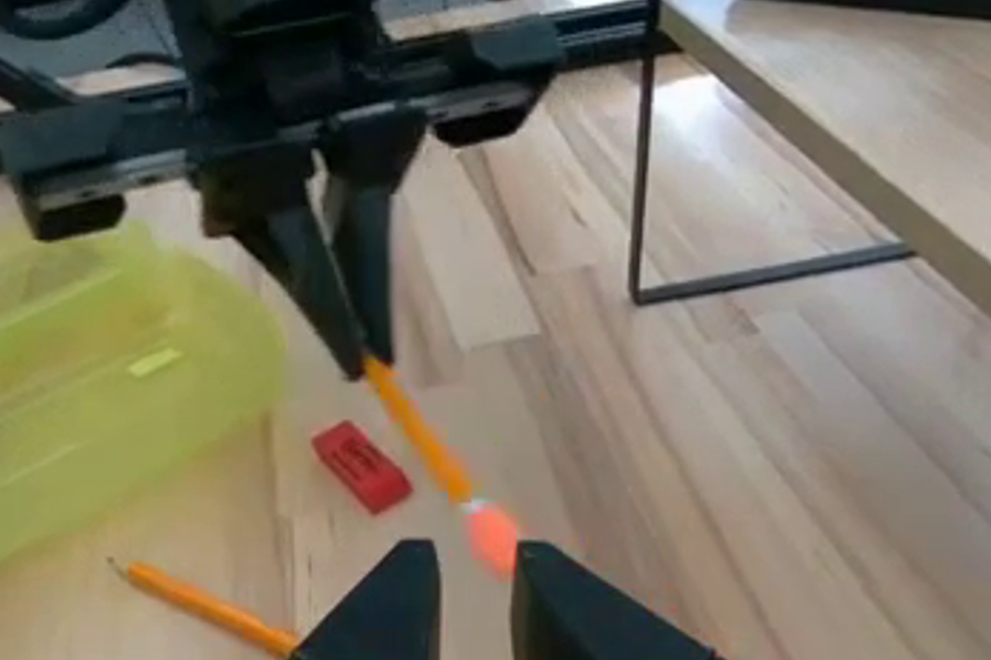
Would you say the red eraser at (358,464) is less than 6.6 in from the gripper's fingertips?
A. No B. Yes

A. No

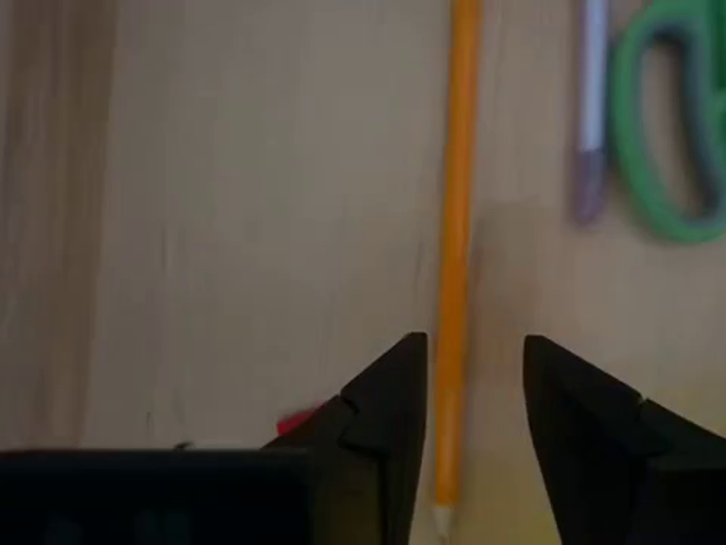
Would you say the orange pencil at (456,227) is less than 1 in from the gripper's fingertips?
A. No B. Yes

A. No

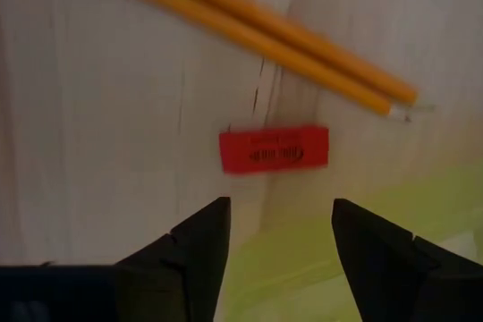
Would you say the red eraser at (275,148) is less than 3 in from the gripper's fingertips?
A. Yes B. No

A. Yes

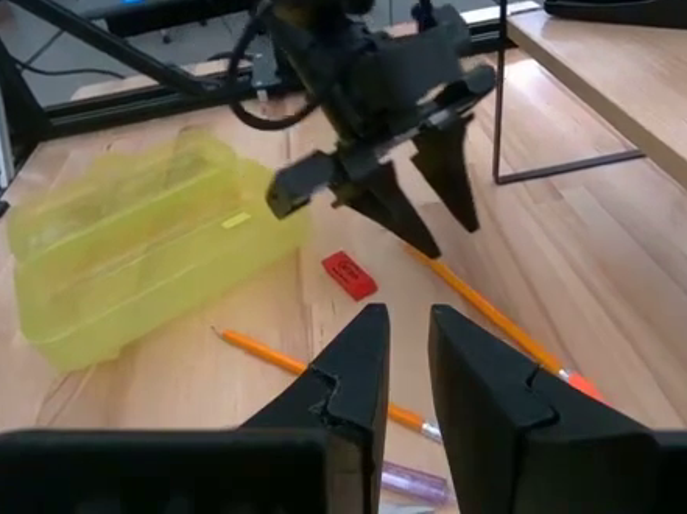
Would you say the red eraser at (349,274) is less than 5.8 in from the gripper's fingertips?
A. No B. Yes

A. No

